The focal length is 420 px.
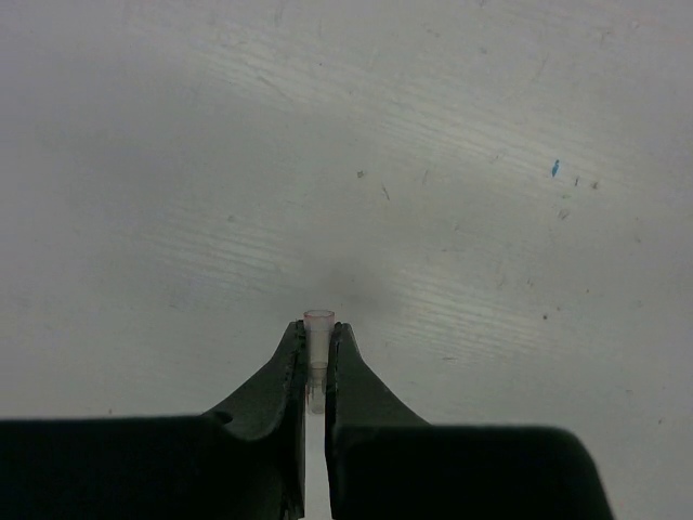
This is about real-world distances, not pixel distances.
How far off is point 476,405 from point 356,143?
0.423 ft

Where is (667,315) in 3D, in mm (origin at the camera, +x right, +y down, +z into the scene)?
(138, 23, 183)

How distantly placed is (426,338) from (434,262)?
34 mm

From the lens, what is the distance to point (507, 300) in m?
0.18

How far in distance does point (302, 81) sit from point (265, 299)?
8.9 centimetres

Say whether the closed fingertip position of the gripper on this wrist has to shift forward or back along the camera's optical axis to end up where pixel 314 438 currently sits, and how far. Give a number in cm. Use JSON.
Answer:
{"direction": "back", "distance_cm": 11.0}

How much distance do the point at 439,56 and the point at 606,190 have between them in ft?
0.28

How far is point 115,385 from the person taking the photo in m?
0.19

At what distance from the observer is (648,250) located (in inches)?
6.91

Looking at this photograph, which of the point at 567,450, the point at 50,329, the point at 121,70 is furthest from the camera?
the point at 50,329

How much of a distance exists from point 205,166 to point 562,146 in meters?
0.14

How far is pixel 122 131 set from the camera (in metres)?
0.16

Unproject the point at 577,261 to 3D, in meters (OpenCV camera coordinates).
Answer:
(0.095, -0.001, 0.177)

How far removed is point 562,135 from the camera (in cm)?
16.4

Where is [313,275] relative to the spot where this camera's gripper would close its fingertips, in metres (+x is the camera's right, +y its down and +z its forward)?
(-0.009, -0.019, 0.029)

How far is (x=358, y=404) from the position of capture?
0.08 metres

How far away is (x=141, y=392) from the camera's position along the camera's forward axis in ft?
0.63

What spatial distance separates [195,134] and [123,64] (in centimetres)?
3.6

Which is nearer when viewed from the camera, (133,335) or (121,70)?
(121,70)

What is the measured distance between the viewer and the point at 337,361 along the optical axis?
106 mm

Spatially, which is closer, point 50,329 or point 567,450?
point 567,450

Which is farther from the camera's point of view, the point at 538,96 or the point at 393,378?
the point at 393,378

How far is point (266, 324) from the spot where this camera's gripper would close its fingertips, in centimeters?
4.6

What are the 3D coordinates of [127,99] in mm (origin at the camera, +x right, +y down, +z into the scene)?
(-86, -63, 159)

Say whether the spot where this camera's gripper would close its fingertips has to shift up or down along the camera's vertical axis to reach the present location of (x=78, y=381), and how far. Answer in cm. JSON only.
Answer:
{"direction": "down", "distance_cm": 2.9}

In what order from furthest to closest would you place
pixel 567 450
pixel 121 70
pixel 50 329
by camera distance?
pixel 50 329
pixel 121 70
pixel 567 450

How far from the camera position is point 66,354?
7.33 inches
